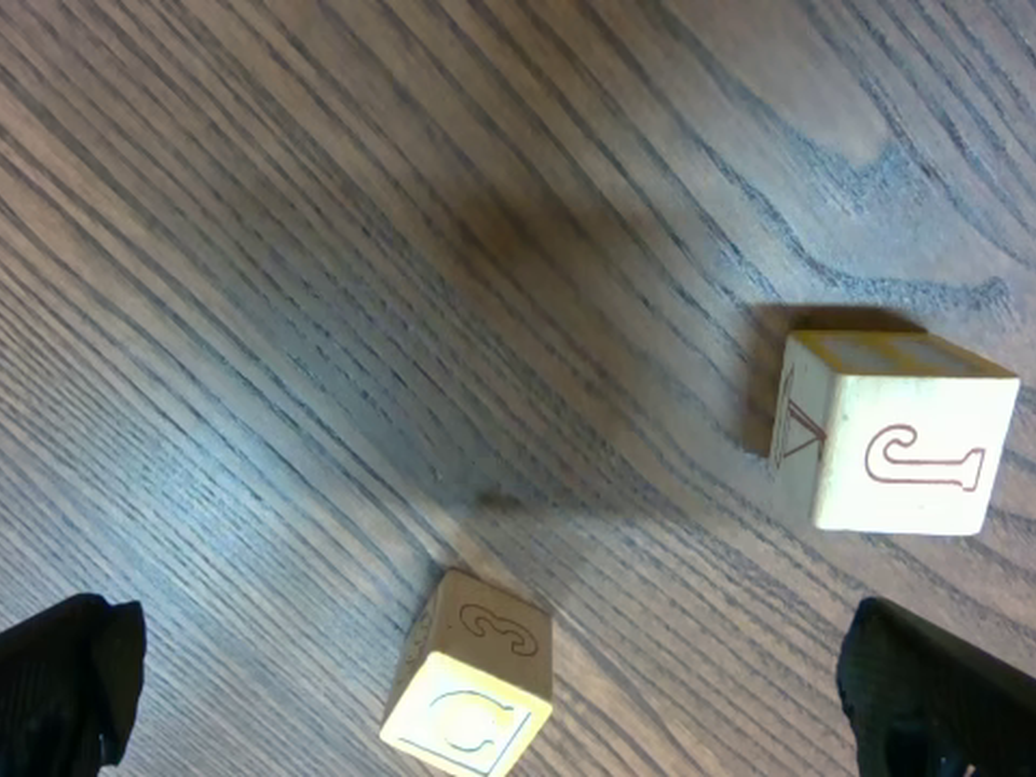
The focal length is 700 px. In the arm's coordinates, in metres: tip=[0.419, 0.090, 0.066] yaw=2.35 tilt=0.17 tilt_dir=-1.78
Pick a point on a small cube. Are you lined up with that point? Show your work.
Small cube: pixel (469, 704)
Going straight down, the gripper lands at: (490, 438)
Error right in the picture ≈ 0.000 m
Error up in the picture ≈ -0.050 m
Picture right, in the arm's axes = (cos(yaw), sin(yaw)) = (cos(2.35), sin(2.35)) = (-0.703, 0.711)
Picture up, in the arm's axes = (-sin(yaw), cos(yaw)) = (-0.711, -0.703)
Move = error right * picture right + error up * picture up = 0.000 * (-0.703, 0.711) + (-0.050) * (-0.711, -0.703) = (0.036, 0.035) m
Target = tip + move = (0.419, 0.090) + (0.036, 0.035) = (0.455, 0.125) m
Distance to move = sqrt(0.036^2 + 0.035^2) = 0.050 m
Lined up (within 0.02 m)? 0.050 >= 0.02, so no
